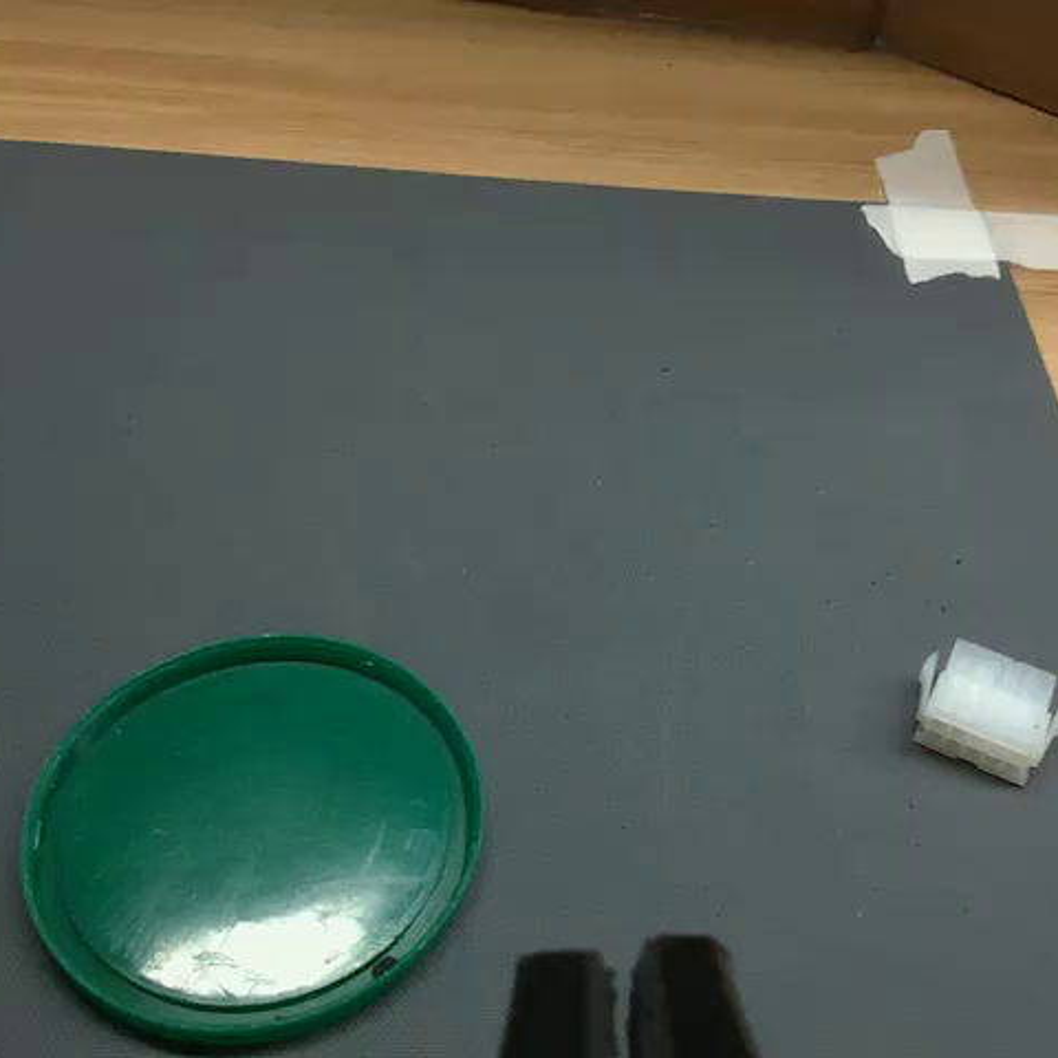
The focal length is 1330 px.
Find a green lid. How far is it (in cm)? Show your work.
Position in the image: (252, 838)
Edge pixels: (23, 839), (479, 839)
Span in the image = 479 - 23 = 456 px
Real span ≈ 8.7 cm
Depth = focal length * real span / span in the image = 1330 * 8.7 / 456 = 25.4 cm
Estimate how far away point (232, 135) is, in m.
0.461
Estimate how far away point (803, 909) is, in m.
0.266
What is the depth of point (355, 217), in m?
0.431
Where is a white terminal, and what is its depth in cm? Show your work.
Position in the image: (988, 710)
Edge pixels: (967, 761), (1009, 659)
Span in the image = sqrt((1009 - 967)^2 + (761 - 659)^2) = 110 px
Real span ≈ 2.5 cm
Depth = focal length * real span / span in the image = 1330 * 2.5 / 110 = 30.2 cm
